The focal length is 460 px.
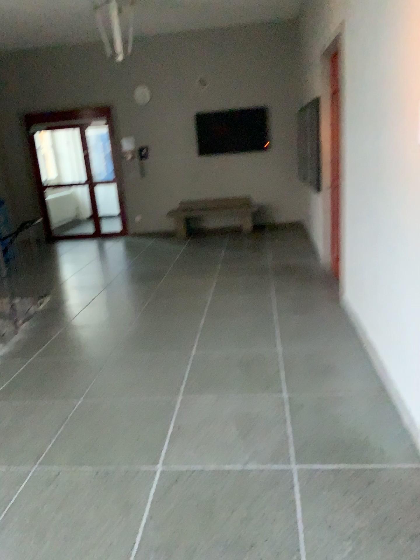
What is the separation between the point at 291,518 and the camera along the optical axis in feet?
6.46

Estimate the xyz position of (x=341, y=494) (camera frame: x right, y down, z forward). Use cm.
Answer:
(59, 98, 207)

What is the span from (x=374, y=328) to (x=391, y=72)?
1725mm

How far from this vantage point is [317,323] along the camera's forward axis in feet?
12.9

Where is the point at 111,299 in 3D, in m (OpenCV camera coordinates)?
(-1.05, 0.28, 4.98)

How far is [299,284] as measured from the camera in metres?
4.97

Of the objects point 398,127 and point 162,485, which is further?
point 398,127

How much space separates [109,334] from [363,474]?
99.3 inches

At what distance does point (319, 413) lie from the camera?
2674mm

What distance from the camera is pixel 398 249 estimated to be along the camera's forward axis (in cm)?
275

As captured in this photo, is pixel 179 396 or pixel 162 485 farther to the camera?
pixel 179 396

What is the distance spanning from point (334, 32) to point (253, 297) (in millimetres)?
2692

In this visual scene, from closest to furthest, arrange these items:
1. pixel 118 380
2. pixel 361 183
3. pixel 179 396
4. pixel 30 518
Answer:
1. pixel 30 518
2. pixel 179 396
3. pixel 118 380
4. pixel 361 183

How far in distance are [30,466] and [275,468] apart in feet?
4.24

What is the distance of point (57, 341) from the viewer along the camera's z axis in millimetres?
4027

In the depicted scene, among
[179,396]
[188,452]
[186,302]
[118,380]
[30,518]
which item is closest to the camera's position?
[30,518]

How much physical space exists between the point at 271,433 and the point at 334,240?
2.77 meters

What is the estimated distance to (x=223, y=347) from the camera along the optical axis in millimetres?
3611

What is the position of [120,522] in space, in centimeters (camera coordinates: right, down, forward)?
(-39, 109, 204)

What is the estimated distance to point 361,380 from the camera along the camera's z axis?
9.77ft

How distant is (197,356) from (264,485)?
1.43m

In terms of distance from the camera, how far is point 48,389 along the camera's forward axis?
3.25 metres
